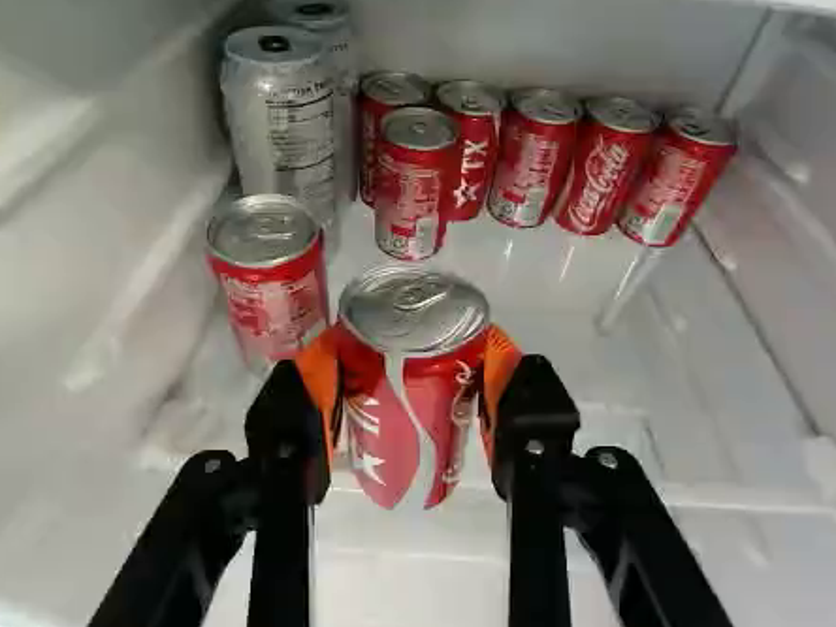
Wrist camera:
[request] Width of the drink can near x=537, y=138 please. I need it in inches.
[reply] Just about 2 in.
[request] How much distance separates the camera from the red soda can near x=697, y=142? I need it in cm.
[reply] Somewhere near 32 cm.
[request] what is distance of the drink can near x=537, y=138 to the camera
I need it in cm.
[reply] Looks like 33 cm.
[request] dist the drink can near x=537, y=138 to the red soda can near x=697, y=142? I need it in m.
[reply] Roughly 0.11 m in a straight line.
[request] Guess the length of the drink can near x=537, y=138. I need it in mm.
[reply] around 109 mm
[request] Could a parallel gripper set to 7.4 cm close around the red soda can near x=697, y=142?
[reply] Yes.
